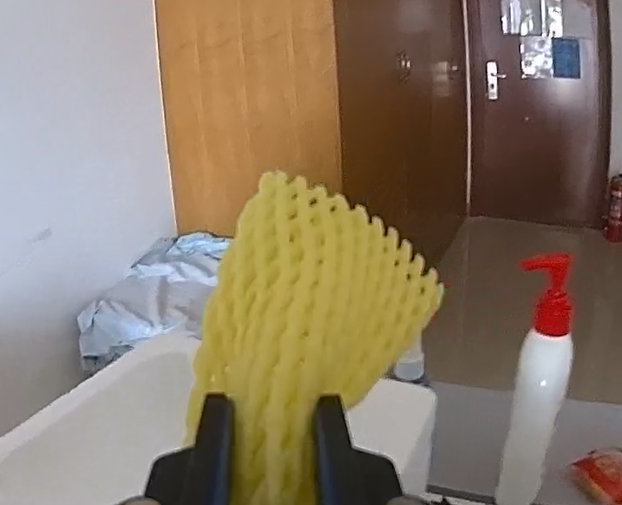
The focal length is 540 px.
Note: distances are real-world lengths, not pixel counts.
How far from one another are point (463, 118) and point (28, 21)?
2962mm

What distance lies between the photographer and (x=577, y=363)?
1.872 m

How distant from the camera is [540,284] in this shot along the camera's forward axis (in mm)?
2606

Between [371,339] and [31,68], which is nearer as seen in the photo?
[371,339]

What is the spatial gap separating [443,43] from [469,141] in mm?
1073

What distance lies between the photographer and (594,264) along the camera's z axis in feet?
9.267

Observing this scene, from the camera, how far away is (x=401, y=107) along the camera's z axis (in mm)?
1956

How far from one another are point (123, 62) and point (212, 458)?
5.016ft

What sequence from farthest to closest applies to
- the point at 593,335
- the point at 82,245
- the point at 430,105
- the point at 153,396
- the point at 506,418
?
the point at 430,105 > the point at 593,335 > the point at 82,245 > the point at 506,418 > the point at 153,396

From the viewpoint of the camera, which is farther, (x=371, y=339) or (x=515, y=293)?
(x=515, y=293)

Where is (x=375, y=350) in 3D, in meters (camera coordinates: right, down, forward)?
(0.016, 0.024, 0.130)

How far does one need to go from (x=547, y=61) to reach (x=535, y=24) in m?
0.263

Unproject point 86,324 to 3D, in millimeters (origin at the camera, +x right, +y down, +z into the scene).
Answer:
(-582, 184, 1287)

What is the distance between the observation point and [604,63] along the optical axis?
120.39 inches

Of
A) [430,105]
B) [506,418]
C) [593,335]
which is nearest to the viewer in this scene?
[506,418]

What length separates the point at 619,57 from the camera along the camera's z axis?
299.2 cm

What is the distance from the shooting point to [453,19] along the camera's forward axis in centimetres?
293.3

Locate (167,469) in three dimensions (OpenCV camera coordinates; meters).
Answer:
(-0.027, 0.041, 0.092)

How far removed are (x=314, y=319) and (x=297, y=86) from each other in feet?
4.445

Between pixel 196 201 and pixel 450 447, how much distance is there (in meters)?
1.358

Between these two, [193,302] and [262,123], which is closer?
[193,302]

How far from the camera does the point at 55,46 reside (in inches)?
46.27

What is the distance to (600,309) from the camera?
2.284m
